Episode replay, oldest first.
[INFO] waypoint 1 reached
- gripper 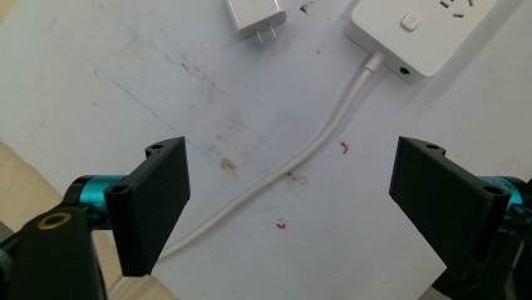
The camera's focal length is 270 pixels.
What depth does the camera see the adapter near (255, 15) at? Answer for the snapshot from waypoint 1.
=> 23.1 centimeters.
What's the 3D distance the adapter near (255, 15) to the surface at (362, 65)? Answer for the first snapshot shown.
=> 10.6 centimeters.
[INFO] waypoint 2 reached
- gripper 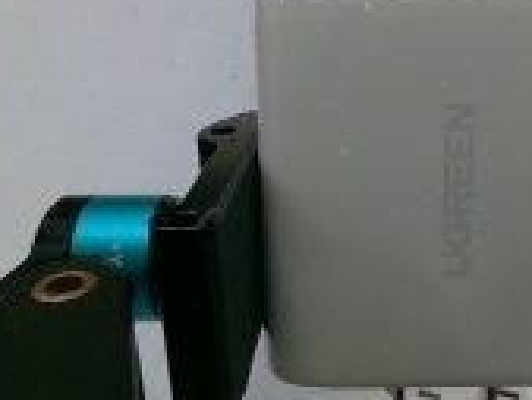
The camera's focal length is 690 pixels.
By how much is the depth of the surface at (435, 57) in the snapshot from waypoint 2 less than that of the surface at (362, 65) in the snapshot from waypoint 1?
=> 17.2 centimeters.
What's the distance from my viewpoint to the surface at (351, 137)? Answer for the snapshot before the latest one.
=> 25.4 centimeters.
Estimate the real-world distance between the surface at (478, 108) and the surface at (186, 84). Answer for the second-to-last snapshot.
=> 27.3 centimeters.
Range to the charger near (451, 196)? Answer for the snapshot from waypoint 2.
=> 8.4 centimeters.
